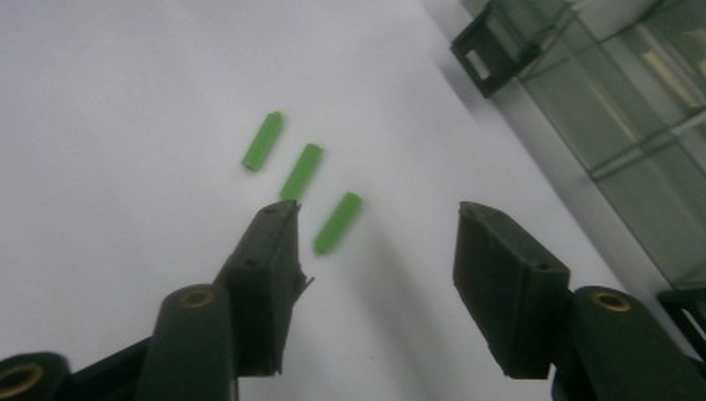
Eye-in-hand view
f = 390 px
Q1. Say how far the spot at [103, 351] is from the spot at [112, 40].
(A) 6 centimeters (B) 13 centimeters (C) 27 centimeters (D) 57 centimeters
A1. (B) 13 centimeters

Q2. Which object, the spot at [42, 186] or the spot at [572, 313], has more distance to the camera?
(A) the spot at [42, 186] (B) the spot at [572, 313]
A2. (A) the spot at [42, 186]

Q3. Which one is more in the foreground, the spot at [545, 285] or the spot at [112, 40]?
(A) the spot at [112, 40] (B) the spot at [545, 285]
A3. (B) the spot at [545, 285]

